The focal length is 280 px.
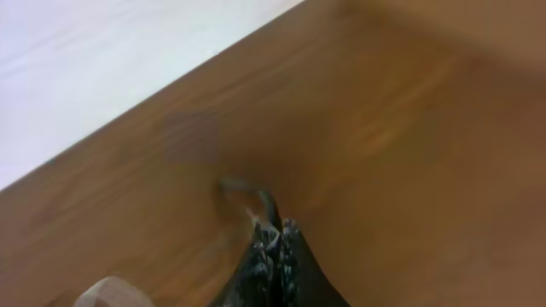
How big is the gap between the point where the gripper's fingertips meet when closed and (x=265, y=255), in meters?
0.02

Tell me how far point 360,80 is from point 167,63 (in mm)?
333

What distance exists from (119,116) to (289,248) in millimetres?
504

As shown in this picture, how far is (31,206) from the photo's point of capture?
414 mm

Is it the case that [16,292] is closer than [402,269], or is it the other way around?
[402,269]

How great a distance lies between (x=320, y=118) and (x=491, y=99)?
0.806 ft

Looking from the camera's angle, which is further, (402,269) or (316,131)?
(316,131)

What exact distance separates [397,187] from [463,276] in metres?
0.11

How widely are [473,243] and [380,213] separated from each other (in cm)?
9.9

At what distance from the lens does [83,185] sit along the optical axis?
1.381ft

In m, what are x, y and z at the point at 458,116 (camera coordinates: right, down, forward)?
(0.265, -0.051, 0.387)

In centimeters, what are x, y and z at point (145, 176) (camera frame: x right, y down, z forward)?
(-18.7, 3.7, 41.2)

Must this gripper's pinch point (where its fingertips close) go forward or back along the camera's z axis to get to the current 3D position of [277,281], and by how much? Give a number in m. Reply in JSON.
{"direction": "back", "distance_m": 0.033}

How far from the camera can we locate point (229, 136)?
16.93 inches

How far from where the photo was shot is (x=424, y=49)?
46.7cm

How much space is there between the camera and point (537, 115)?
36.9cm

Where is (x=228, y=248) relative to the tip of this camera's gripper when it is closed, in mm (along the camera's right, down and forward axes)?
(-51, 82, 241)

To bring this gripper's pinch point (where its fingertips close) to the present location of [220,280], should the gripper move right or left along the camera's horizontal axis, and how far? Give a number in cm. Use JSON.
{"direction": "left", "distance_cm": 5.7}

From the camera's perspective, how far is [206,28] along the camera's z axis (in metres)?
0.50

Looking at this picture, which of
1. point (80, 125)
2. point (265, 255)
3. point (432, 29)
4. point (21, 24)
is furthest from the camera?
point (432, 29)

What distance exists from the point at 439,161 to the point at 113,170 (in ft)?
1.53

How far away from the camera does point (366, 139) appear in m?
0.39

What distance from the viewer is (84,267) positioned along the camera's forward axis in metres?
0.35

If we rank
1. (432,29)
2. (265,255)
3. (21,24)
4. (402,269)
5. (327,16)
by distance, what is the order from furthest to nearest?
(327,16) > (432,29) > (21,24) > (402,269) > (265,255)

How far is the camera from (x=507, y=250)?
290 millimetres

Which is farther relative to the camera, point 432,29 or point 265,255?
point 432,29

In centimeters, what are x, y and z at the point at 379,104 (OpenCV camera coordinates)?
(16.5, -7.3, 41.9)
